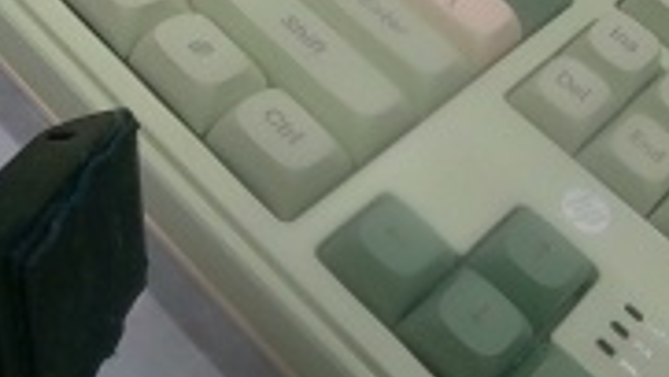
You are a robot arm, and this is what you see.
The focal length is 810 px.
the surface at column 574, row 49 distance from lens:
176 millimeters
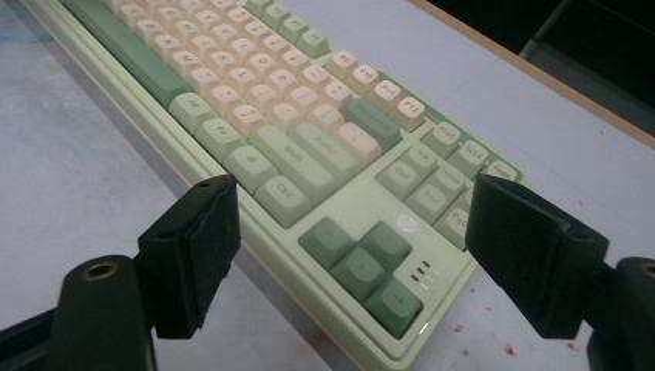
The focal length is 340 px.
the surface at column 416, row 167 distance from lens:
183 millimeters
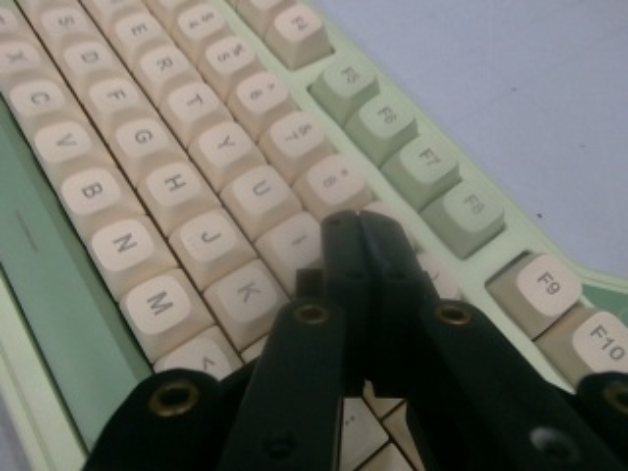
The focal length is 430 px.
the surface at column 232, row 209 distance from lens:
120 millimeters
